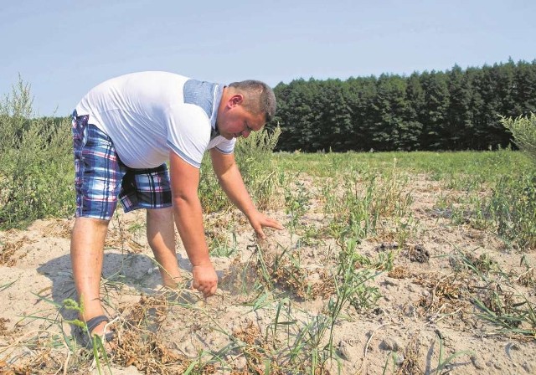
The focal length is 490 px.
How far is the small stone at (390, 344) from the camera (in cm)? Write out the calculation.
Endpoints: (379, 345), (401, 347)
Real size ~ 9.7 cm
Apparent size = sqrt((401 - 379)**2 + (347 - 345)**2) = 22 px
Distance = focal length * real size / apparent size = 490 * 9.7 / 22 = 216.0 cm
